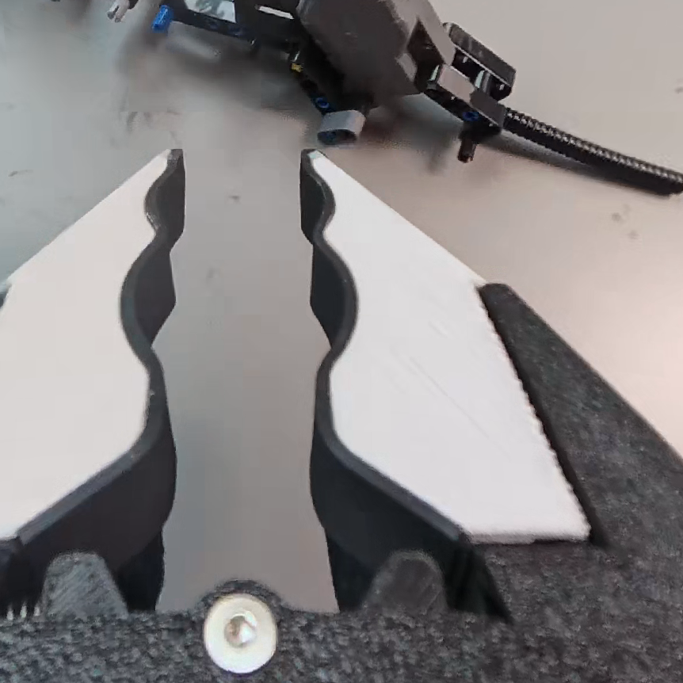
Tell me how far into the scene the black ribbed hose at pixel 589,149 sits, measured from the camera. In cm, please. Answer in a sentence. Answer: The black ribbed hose at pixel 589,149 appears at a camera distance of 21.3 centimeters.
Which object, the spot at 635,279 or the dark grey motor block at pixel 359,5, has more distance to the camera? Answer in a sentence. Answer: From the camera's viewpoint, the farther of the spot at 635,279 and the dark grey motor block at pixel 359,5 is the spot at 635,279.
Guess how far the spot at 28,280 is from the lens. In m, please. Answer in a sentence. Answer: From where the picture was taken, the spot at 28,280 is about 0.090 meters away.
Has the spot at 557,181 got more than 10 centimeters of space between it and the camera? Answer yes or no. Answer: yes
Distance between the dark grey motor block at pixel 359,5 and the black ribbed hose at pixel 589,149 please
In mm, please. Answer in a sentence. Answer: The vector from the dark grey motor block at pixel 359,5 to the black ribbed hose at pixel 589,149 has a length of 95 millimeters.
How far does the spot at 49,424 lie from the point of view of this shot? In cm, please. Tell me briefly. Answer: The spot at 49,424 sits 7.2 centimeters from the camera.
